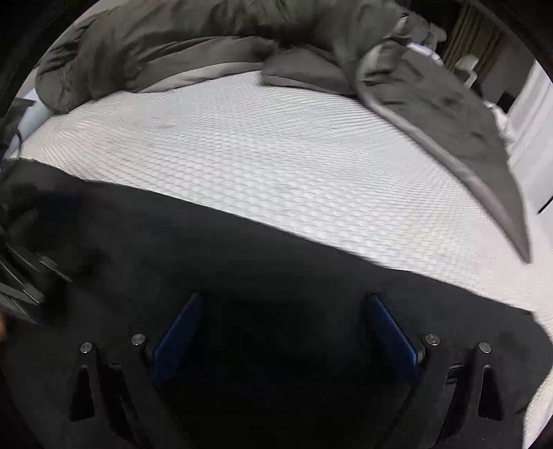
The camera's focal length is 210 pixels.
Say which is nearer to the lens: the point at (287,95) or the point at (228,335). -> The point at (228,335)
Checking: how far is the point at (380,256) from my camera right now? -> Roughly 15.4cm
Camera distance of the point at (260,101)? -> Roughly 29.0cm
